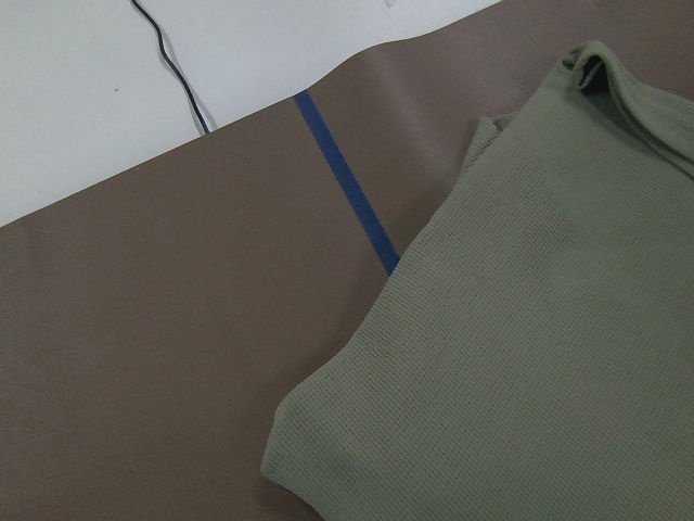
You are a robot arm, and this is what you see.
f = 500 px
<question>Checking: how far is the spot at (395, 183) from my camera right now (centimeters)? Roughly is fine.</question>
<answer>31</answer>
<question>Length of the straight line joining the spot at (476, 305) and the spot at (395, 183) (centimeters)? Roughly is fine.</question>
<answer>9</answer>
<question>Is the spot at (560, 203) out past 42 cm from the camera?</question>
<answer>No.</answer>
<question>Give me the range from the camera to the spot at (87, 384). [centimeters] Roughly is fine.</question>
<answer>29</answer>
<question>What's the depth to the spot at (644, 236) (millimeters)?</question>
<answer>282</answer>
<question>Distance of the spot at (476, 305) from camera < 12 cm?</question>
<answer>No.</answer>
